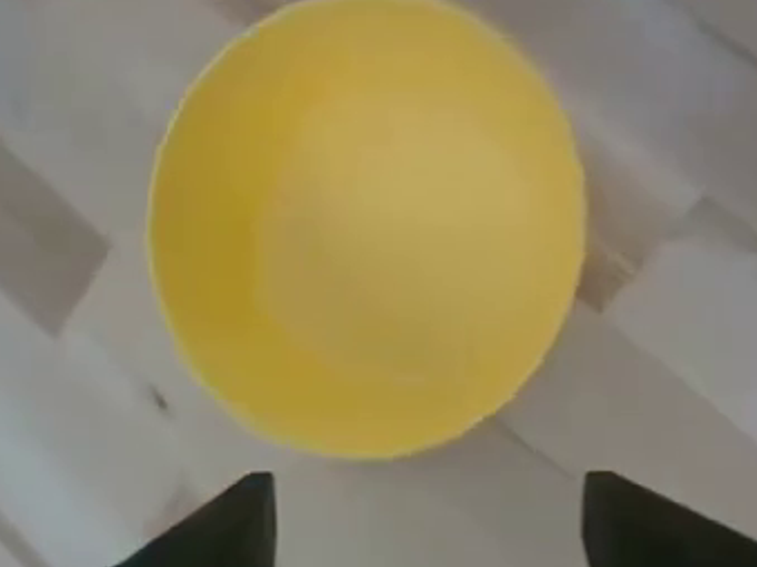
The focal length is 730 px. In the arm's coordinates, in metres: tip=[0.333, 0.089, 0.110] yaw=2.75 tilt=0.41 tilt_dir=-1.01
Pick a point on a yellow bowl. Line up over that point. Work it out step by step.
Yellow bowl: pixel (369, 188)
Spot straight below the gripper: (505, 409)
Gap right in the image ≈ -0.049 m
Gap up in the image ≈ 0.062 m
Image right, in the arm's axes = (cos(yaw), sin(yaw)) = (cos(2.75), sin(2.75)) = (-0.924, 0.382)
Image up, in the arm's axes = (-sin(yaw), cos(yaw)) = (-0.382, -0.924)
Move = gap right · image right + gap up · image up = -0.049 · (-0.924, 0.382) + 0.062 · (-0.382, -0.924) = (0.022, -0.076) m
New position = tip + move = (0.333, 0.089) + (0.022, -0.076) = (0.355, 0.013) m
Distance to move = √(0.022² + (-0.076)²) = 0.079 m
Already lined up (within 0.02 m)? 0.079 ≥ 0.02, so no
